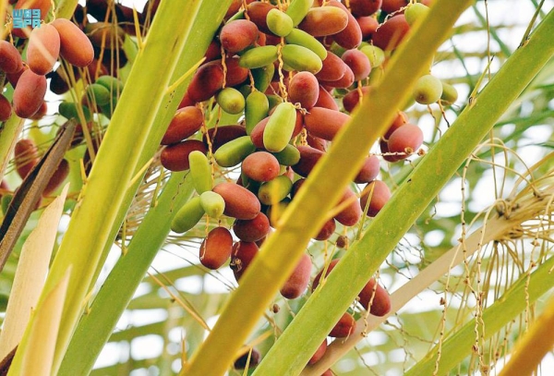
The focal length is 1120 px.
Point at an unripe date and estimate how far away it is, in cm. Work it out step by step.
Pixel: (324, 21)
Endpoints: (298, 25), (347, 18)
Apparent span = sqrt((347 - 298)**2 + (25 - 18)**2) = 49 px
Actual span ~ 3.3 cm
Depth = focal length * actual span / apparent span = 1120 * 3.3 / 49 = 75.4 cm
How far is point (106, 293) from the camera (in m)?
0.753
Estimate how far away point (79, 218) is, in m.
0.596
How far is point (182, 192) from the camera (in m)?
0.810
